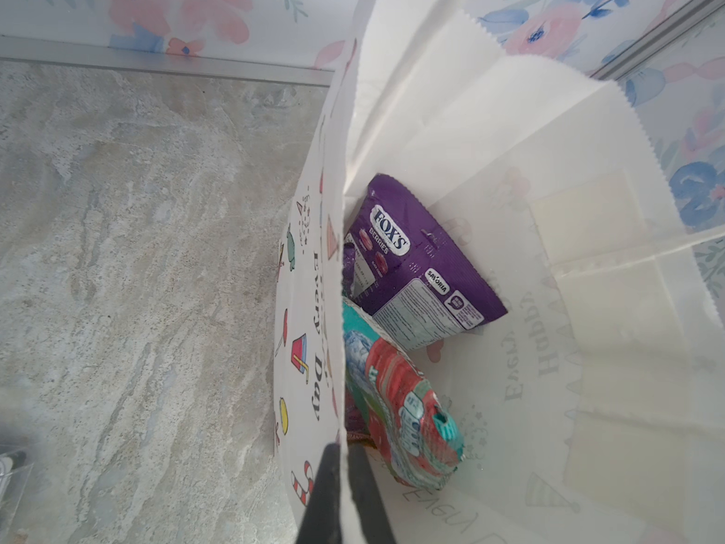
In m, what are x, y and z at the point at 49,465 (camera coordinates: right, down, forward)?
(-0.246, 0.141, 0.231)

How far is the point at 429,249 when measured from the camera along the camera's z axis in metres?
0.204

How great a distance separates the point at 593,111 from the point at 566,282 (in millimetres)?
80

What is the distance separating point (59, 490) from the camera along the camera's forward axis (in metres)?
0.231

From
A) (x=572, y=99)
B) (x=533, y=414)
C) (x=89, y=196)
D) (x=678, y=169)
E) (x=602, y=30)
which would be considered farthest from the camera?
(x=678, y=169)

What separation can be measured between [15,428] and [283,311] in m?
0.228

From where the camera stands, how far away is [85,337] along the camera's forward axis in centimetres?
25.8

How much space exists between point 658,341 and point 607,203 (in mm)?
63

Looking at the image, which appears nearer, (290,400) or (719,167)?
(290,400)

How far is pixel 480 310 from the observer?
0.211 metres

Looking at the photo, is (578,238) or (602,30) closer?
(578,238)

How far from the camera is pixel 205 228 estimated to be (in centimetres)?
31.9

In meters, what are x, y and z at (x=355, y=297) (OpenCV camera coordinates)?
(-0.007, 0.020, 0.252)

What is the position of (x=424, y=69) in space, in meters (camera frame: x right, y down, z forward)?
(0.024, -0.073, 0.124)

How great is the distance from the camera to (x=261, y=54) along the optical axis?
0.401 m

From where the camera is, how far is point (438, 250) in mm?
202

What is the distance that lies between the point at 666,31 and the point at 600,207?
720 millimetres

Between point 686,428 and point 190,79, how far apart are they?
1.545 ft

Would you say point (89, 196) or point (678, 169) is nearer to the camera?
point (89, 196)

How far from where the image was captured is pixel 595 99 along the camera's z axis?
13.1cm

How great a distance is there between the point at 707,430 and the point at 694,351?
0.029 meters

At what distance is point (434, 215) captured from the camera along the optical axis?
23.1cm

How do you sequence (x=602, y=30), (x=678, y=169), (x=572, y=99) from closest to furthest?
1. (x=572, y=99)
2. (x=602, y=30)
3. (x=678, y=169)
